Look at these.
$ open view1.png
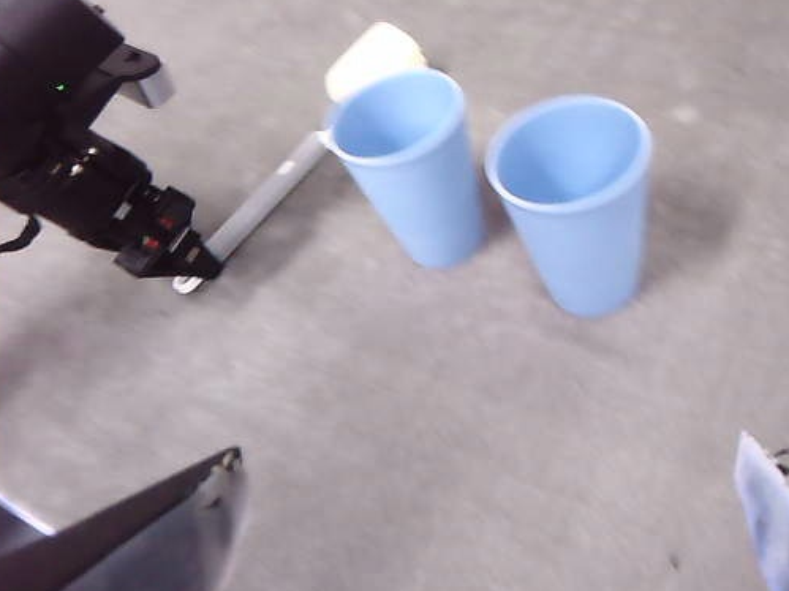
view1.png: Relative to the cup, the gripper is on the left.
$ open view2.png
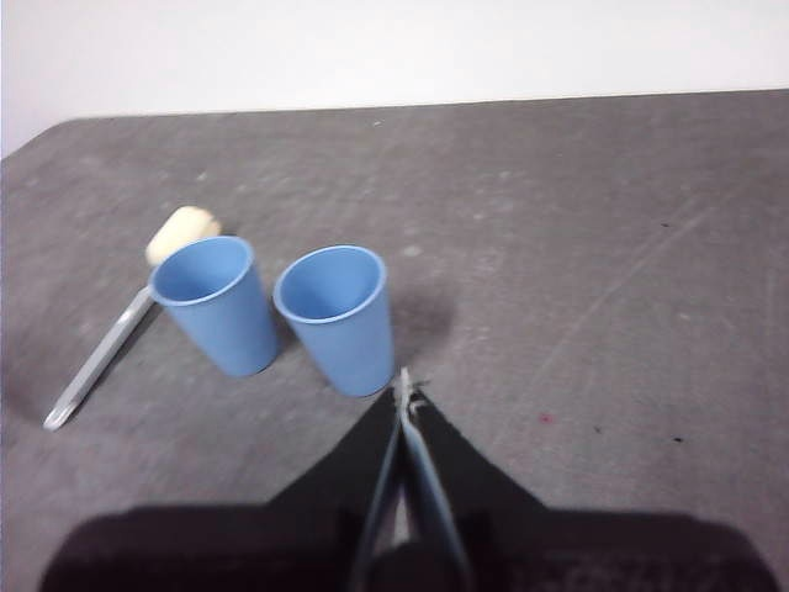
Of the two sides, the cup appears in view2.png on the left.
